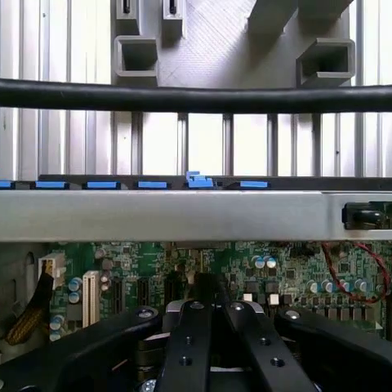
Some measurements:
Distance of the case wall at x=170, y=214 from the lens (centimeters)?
10.4cm
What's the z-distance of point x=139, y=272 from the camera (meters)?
0.254m
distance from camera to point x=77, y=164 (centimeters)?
26.6cm
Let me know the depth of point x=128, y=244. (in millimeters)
253mm
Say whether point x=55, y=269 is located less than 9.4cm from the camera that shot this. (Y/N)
N
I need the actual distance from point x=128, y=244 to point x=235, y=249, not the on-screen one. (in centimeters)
8.6cm
